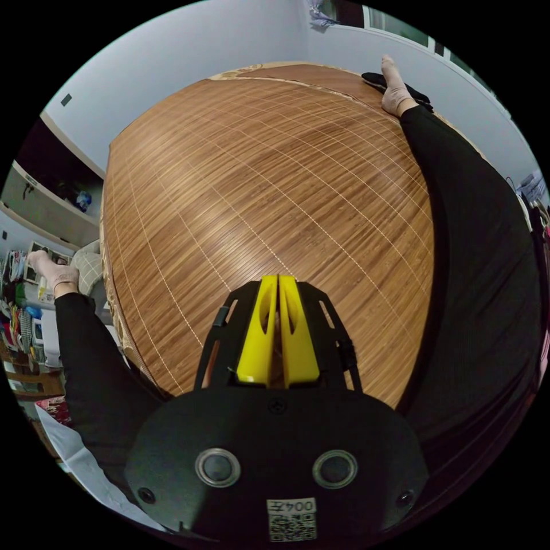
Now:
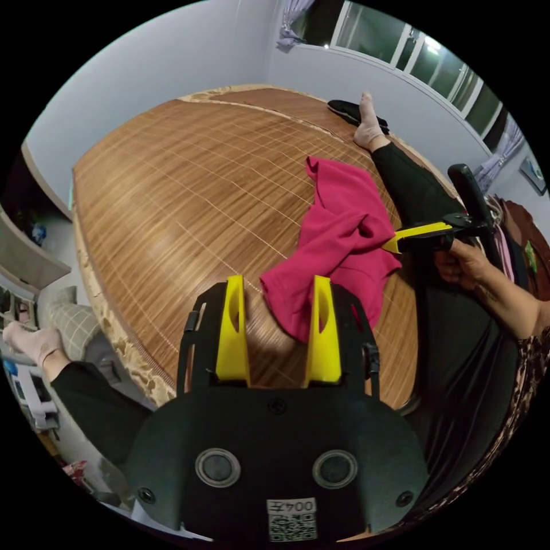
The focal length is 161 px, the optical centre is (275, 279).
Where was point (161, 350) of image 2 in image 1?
[121, 285]
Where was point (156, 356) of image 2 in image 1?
[118, 289]
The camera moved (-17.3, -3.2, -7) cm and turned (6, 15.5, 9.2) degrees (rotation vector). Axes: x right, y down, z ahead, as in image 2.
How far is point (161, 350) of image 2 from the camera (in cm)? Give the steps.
In image 1: (121, 285)
Lens distortion: too large to triangulate
Depth by eye ≈ 21.5 cm
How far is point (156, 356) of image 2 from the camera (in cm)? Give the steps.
In image 1: (118, 289)
Lens distortion: too large to triangulate
Depth by eye ≈ 21.0 cm
